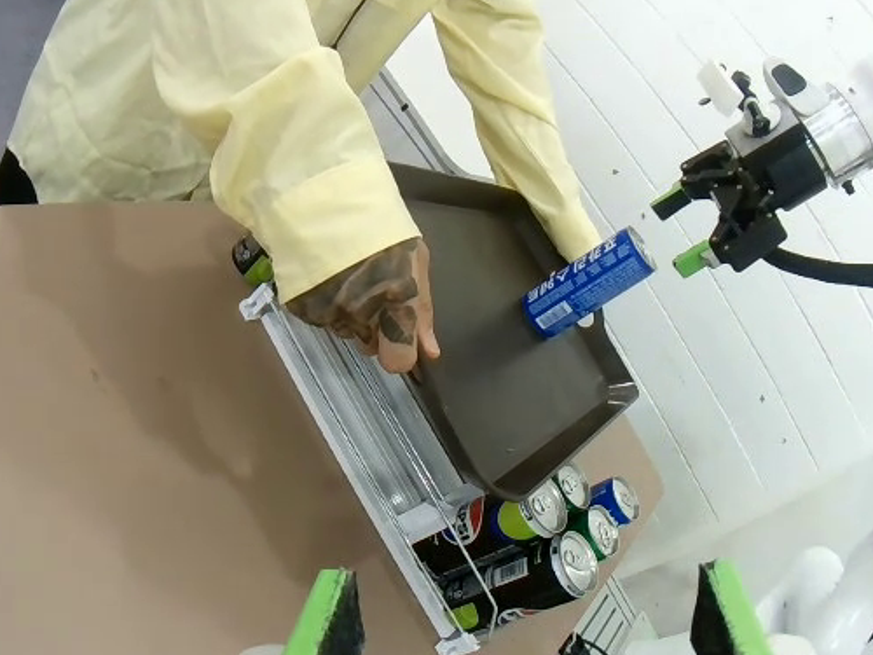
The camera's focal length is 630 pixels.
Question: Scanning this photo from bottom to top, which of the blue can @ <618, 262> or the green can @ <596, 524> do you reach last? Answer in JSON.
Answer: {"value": "the blue can"}

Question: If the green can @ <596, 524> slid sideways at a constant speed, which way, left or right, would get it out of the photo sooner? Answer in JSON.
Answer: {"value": "right"}

